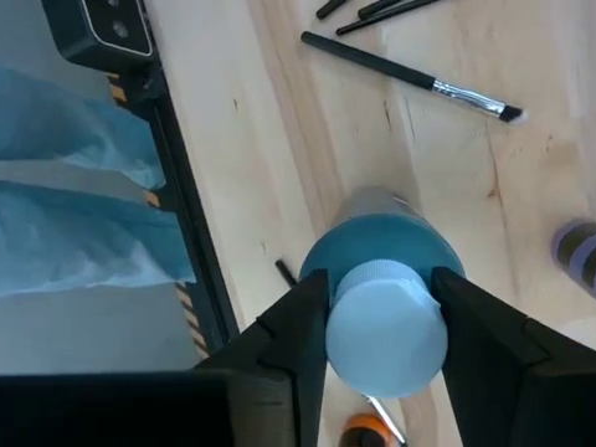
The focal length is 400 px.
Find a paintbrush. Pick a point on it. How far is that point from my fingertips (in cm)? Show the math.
Where the fingertips would meet: pixel (388, 288), depth ≈ 10.9 cm
Paintbrush: pixel (509, 113), depth ≈ 22.1 cm
Forward = object depth - fingertip depth = 22.1 - 10.9 = 11.2 cm
Right of the fingertips ≈ 7.8 cm
Down from the fingertips ≈ -7.7 cm
Distance = √(forward² + right² + down²) = √(11.2² + 7.8² + (-7.7)²) = 15.7 cm
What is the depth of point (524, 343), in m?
0.065
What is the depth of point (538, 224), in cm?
23.3
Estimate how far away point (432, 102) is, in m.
0.233
